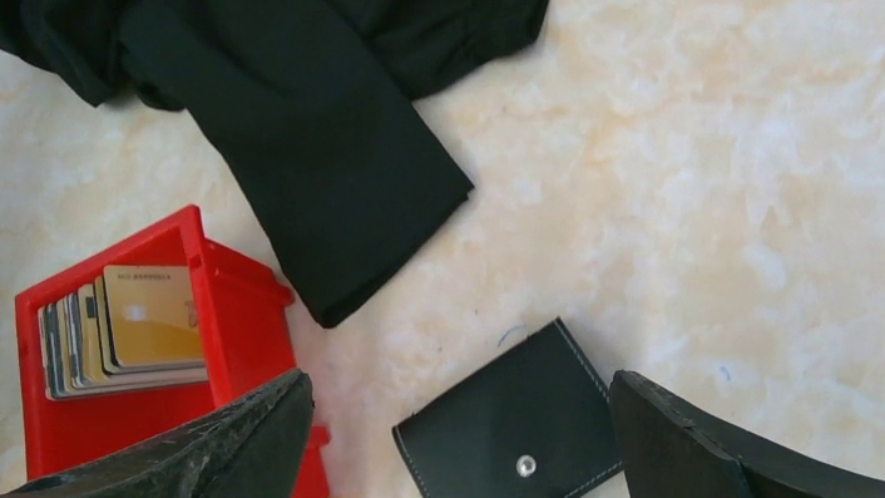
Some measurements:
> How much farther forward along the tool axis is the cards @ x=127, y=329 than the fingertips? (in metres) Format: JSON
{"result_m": 0.085}
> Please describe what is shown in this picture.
Two dark gripper fingers extend over a pale, mottled surface on which there are a red plastic bin containing cards, a black cloth and a flat black item with stitched edges.
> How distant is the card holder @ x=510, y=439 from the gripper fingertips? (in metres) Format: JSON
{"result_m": 0.122}
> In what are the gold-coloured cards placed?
In a red plastic bin
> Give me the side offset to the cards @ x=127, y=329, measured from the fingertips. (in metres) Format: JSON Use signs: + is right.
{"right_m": -0.173}
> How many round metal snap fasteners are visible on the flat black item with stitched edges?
One
